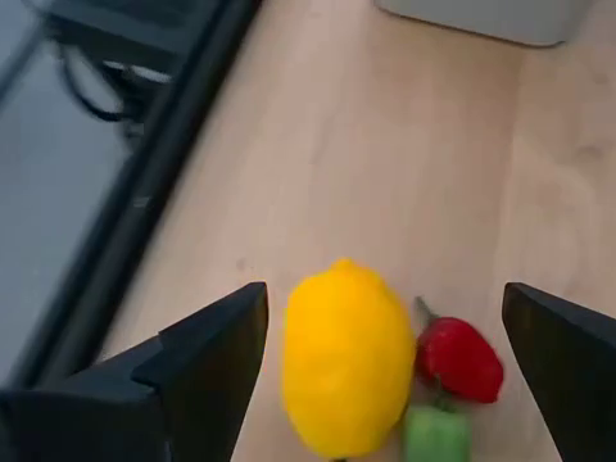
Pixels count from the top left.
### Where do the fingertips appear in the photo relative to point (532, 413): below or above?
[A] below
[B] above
[B] above

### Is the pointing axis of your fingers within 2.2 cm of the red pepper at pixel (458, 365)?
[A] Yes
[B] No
[B] No

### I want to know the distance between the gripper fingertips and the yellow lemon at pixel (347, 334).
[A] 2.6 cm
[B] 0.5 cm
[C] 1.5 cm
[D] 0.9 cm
[A] 2.6 cm

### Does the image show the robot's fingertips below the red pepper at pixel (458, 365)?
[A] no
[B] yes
[A] no

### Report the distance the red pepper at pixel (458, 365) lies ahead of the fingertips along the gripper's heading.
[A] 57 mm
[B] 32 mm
[B] 32 mm

